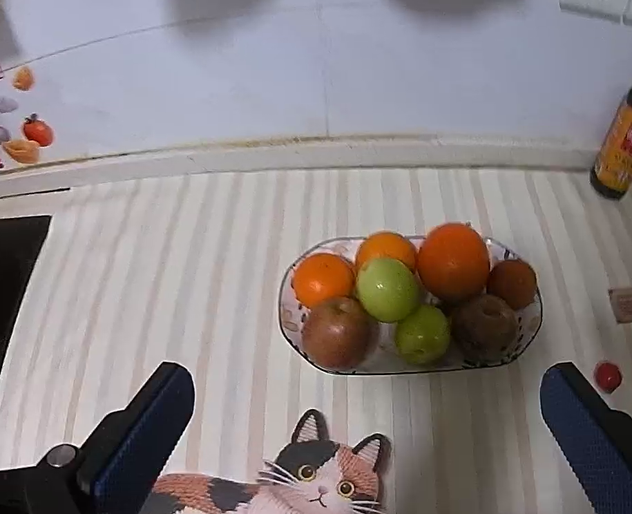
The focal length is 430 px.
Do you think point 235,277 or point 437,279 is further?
point 235,277

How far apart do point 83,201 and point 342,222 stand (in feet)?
1.331

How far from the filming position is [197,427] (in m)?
0.397

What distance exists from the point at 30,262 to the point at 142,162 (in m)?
0.233

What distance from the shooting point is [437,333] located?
0.373 m

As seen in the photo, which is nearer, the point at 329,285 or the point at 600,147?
the point at 329,285

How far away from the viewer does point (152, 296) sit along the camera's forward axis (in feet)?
1.601

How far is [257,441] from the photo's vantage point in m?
0.385

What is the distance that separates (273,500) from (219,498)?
0.173 ft

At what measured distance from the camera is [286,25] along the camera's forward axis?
1.347 ft

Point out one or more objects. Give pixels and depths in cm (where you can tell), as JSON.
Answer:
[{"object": "cat-shaped mat", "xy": [264, 504], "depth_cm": 34.9}, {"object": "glass fruit bowl", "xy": [528, 332]}]

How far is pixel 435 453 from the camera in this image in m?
0.361

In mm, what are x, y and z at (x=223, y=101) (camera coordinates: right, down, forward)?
(-120, -193, 502)

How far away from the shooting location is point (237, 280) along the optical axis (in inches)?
19.25

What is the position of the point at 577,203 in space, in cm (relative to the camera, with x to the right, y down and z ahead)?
(36.2, -7.3, 50.6)

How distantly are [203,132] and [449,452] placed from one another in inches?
19.21

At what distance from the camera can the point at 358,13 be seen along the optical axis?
0.393m

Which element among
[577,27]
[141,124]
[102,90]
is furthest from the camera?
[141,124]
